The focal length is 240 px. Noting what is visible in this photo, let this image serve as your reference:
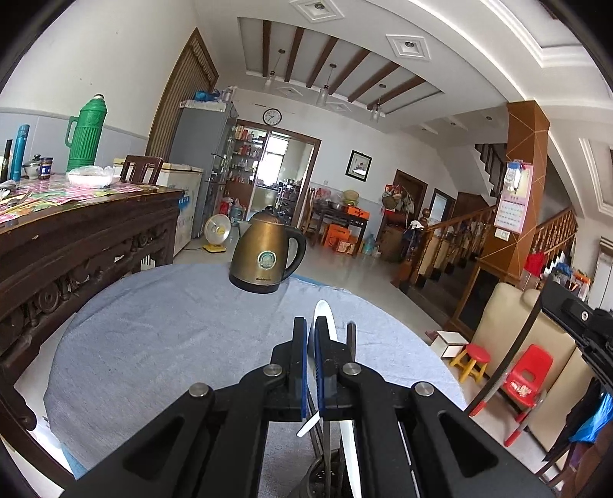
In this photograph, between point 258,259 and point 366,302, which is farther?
point 366,302

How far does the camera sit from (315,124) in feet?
13.560

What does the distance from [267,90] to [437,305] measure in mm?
4582

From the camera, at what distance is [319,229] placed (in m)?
4.424

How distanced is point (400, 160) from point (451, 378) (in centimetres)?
520.9

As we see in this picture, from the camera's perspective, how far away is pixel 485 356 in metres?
1.317

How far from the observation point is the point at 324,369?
83mm

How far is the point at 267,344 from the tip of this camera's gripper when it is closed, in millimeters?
344

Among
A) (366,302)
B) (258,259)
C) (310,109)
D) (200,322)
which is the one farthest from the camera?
(310,109)

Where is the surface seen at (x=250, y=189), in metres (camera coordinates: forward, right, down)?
(4.359, -1.079, -1.429)

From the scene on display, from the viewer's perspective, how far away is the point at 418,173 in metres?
4.779

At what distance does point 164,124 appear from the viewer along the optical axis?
1970 mm

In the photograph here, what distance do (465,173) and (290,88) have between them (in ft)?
13.937

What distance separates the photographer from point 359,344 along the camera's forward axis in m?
0.521

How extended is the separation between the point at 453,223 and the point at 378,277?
1.422 metres

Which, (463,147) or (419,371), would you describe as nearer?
(419,371)

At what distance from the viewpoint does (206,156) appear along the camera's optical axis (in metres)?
2.471

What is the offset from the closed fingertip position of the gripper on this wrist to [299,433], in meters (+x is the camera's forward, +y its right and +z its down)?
(0.128, -0.008, 0.197)

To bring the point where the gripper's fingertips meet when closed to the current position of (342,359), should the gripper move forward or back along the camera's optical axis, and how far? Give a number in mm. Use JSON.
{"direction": "back", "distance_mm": 42}

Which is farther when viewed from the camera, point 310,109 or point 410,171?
point 410,171

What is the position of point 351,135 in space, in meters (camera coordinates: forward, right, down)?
(4.312, 0.955, -2.641)

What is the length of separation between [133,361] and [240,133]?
4.757 m

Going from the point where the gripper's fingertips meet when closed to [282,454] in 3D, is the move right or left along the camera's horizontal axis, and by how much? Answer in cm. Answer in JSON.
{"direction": "left", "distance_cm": 3.0}

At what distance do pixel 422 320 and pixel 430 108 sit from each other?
9.764ft

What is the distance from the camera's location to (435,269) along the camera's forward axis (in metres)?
3.124

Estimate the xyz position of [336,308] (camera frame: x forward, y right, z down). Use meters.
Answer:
(0.681, 0.091, 0.135)

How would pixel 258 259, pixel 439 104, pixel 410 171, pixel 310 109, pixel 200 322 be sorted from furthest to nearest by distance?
pixel 410 171 → pixel 310 109 → pixel 439 104 → pixel 258 259 → pixel 200 322
